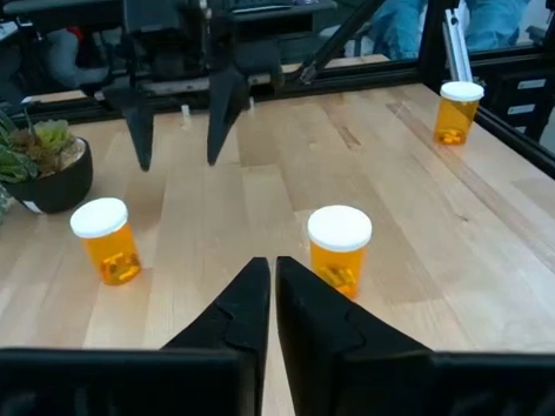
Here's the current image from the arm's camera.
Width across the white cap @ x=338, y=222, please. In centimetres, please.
4.3
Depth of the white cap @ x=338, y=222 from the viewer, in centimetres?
27.5
